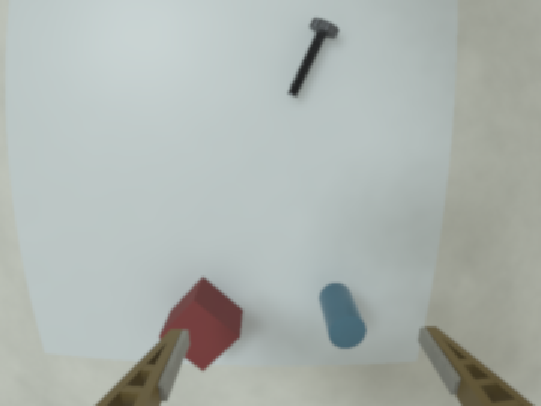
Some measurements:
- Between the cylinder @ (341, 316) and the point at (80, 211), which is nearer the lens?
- The cylinder @ (341, 316).
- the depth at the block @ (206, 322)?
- 18.9 centimetres.
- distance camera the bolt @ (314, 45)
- 18.2 centimetres.
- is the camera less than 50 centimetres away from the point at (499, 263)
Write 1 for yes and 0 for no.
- 1
